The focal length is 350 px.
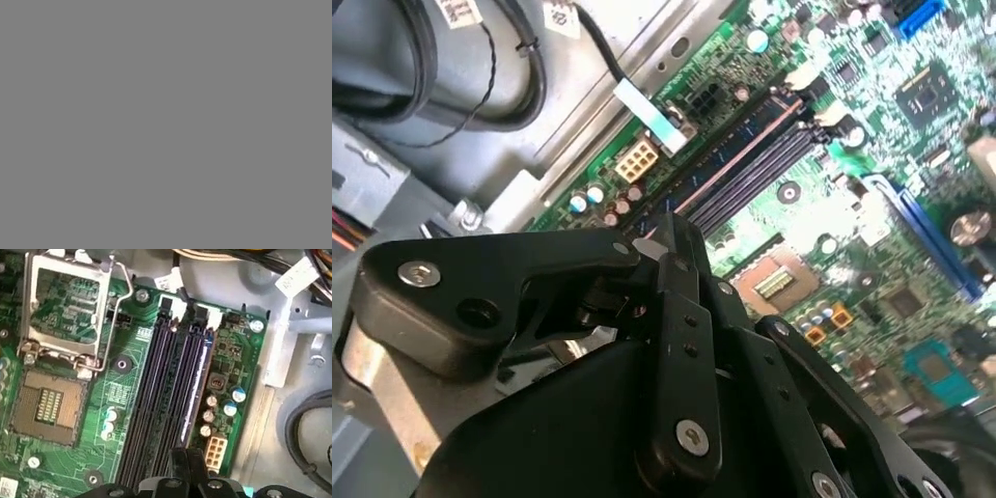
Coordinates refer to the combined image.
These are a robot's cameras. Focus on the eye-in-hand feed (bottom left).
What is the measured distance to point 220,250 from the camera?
204 mm

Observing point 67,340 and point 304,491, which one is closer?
point 67,340

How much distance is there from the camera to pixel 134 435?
213 millimetres

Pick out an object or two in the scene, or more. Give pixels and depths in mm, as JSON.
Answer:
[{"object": "ram", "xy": [195, 382], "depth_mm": 192}, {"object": "processor socket", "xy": [71, 309], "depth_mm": 209}]

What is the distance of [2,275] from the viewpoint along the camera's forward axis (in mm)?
205

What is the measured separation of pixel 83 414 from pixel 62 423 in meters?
0.014

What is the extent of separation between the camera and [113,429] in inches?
8.30

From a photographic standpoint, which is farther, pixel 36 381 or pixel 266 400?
pixel 266 400

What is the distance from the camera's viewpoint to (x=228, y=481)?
0.124m

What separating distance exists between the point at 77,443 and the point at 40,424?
0.026m

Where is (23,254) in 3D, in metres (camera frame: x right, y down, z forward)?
(-0.088, -0.074, 0.207)

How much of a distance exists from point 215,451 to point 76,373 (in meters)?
0.096

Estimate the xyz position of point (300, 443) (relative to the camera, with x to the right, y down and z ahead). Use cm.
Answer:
(9.1, 4.7, 23.7)

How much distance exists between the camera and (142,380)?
0.682 feet

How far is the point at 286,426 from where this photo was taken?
0.229 meters

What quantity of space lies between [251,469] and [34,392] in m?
0.150

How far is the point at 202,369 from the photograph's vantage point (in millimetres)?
193
